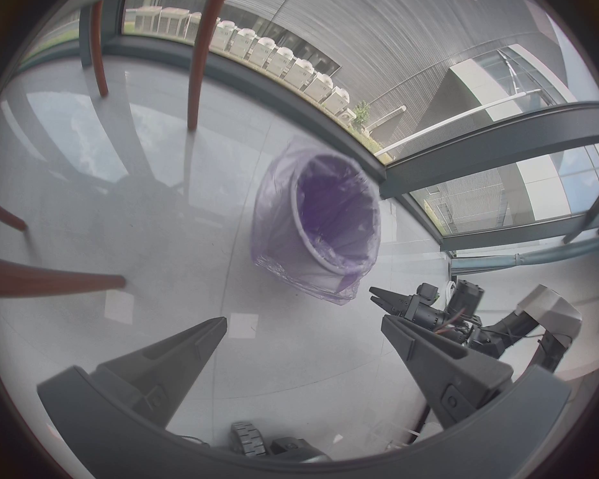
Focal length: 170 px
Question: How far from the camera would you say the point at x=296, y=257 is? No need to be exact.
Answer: The depth is 236 mm.

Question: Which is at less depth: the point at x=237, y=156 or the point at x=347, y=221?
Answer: It's the point at x=347, y=221.

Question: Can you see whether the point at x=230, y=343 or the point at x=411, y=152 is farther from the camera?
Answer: the point at x=411, y=152

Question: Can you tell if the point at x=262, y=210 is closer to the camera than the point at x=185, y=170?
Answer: yes

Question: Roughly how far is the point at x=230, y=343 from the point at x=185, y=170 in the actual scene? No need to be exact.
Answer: The distance is about 437 mm.

